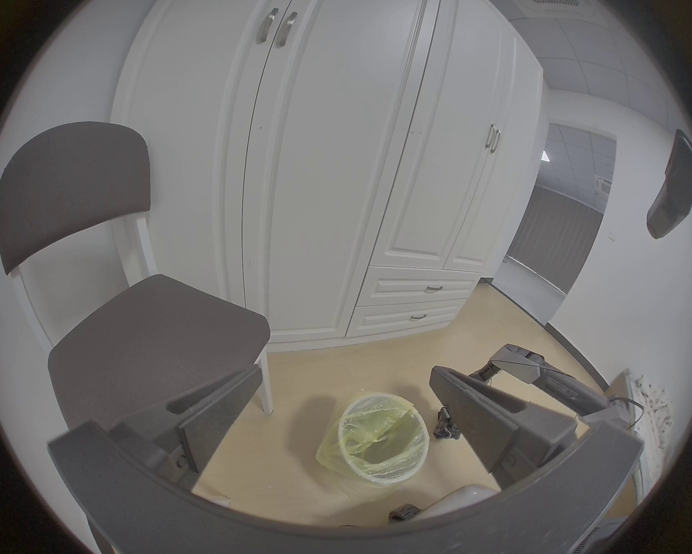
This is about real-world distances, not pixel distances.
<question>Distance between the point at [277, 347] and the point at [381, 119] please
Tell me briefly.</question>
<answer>About 86.4 centimetres apart.</answer>
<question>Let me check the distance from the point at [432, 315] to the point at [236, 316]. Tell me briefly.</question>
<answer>97.8 centimetres or so.</answer>
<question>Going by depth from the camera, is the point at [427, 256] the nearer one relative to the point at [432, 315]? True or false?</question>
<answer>True.</answer>
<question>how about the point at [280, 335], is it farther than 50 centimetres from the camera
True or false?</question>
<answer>True.</answer>
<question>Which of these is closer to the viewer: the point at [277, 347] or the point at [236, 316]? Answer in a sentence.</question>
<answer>That's the point at [236, 316].</answer>
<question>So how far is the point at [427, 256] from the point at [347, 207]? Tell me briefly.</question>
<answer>approx 41.0 centimetres</answer>
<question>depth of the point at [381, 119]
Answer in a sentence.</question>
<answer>Its depth is about 39.4 centimetres.</answer>
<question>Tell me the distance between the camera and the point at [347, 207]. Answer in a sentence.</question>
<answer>I'd estimate 50.7 centimetres.</answer>
